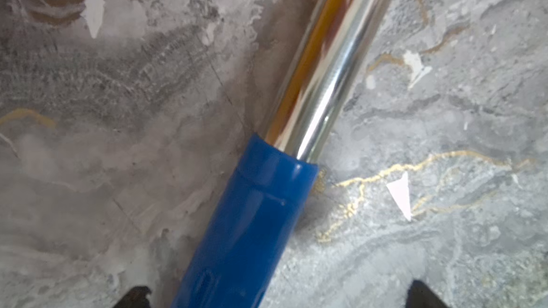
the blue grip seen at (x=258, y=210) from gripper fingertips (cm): 2.4
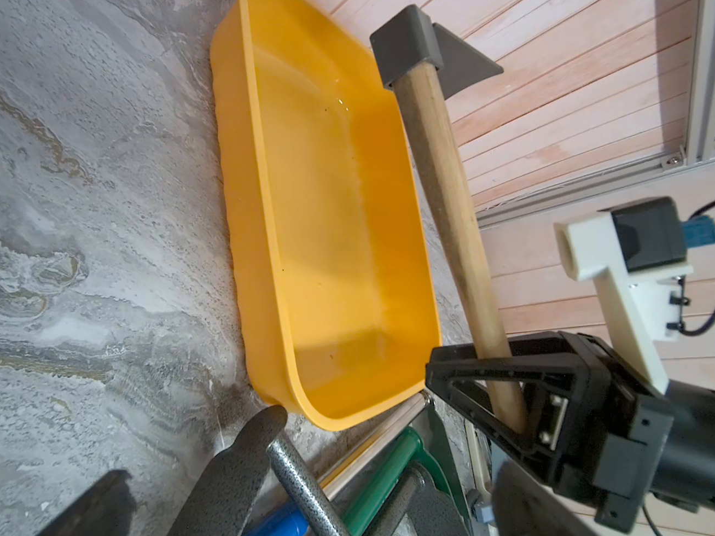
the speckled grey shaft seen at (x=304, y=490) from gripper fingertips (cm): 19.5
